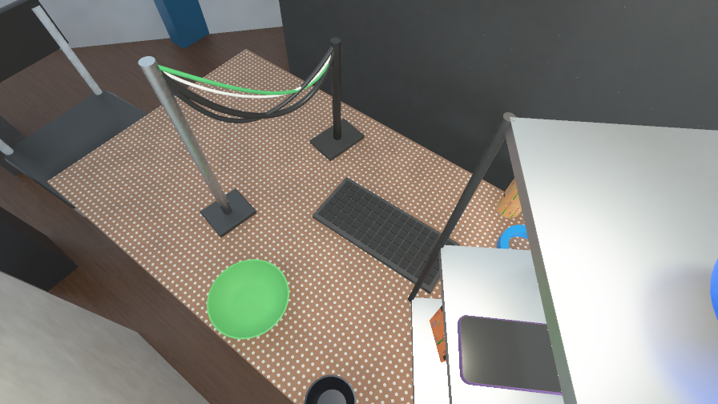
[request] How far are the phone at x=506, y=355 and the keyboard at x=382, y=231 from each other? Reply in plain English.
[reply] The direct distance between the phone at x=506, y=355 and the keyboard at x=382, y=231 works out to 39.5 cm.
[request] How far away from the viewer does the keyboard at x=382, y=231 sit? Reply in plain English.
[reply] Relative to the camera, the keyboard at x=382, y=231 sits at a depth of 77.4 cm.
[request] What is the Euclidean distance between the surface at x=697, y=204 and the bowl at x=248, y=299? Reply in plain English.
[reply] The direct distance between the surface at x=697, y=204 and the bowl at x=248, y=299 works out to 66.5 cm.
